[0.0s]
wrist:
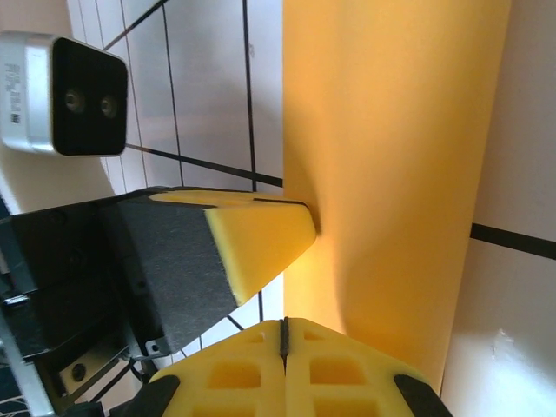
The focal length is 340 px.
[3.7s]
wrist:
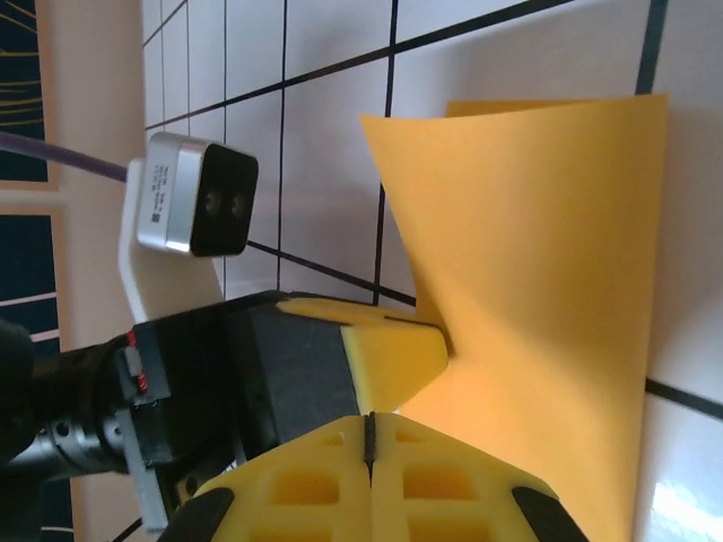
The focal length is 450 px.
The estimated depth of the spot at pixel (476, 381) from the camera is 15.6 cm.
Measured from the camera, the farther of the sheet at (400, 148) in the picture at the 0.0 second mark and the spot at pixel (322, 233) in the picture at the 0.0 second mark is the spot at pixel (322, 233) in the picture at the 0.0 second mark.
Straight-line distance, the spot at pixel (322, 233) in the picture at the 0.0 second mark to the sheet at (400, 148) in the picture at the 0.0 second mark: 4.7 cm.
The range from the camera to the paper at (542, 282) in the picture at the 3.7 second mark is 12.8 cm.
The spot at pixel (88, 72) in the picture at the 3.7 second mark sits 56.6 cm from the camera.
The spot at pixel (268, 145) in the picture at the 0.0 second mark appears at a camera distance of 15.2 cm.
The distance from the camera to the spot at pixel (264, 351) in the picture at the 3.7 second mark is 15.3 cm.
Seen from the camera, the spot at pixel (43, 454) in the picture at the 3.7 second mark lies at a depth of 17.7 cm.
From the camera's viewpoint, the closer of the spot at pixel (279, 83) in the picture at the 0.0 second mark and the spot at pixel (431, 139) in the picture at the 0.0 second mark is the spot at pixel (431, 139) in the picture at the 0.0 second mark.
